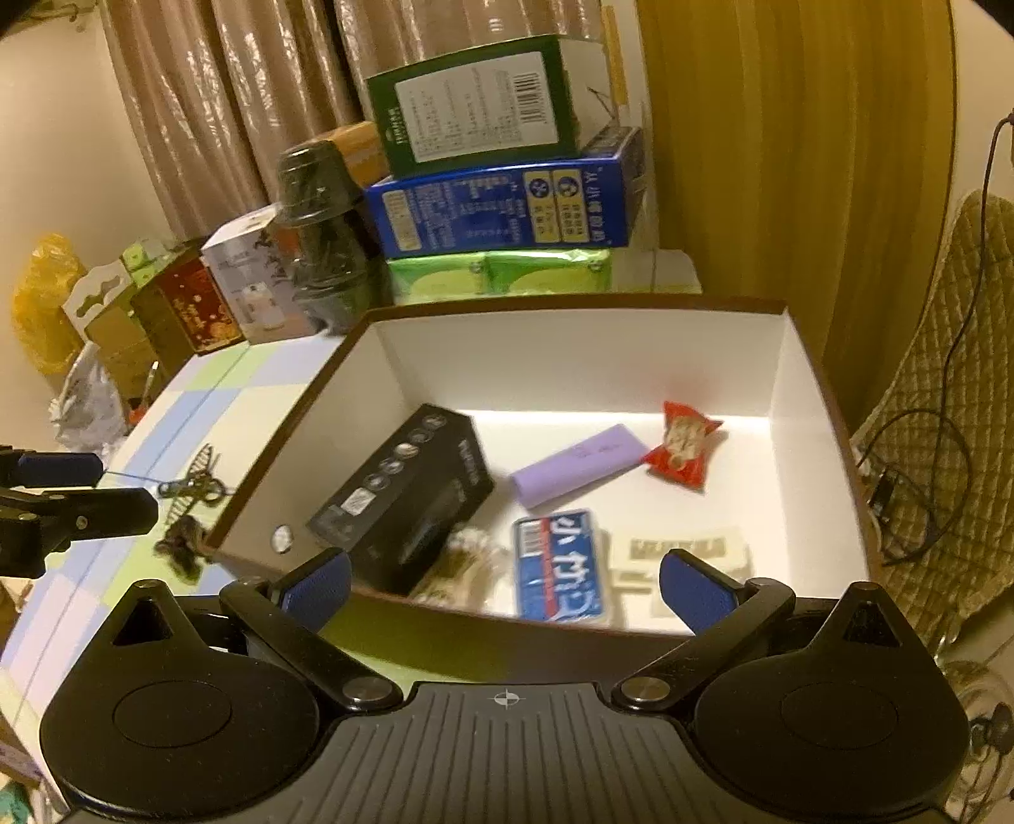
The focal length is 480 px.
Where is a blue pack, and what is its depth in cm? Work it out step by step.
Position in the image: (558, 568)
Edge pixels: (514, 573), (597, 565)
Apparent span = √((597 − 514)² + (573 − 565)²) = 83 px
Actual span ≈ 5.0 cm
Distance = focal length × actual span / apparent span = 480 × 5.0 / 83 = 28.9 cm
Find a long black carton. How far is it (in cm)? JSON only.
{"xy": [406, 495], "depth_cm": 28.5}
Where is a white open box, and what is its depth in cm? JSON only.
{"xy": [571, 355], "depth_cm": 36.7}
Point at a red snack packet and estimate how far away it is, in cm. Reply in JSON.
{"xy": [682, 444], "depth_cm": 33.0}
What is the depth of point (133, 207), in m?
1.35
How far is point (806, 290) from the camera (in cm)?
60.3
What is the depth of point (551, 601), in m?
0.26
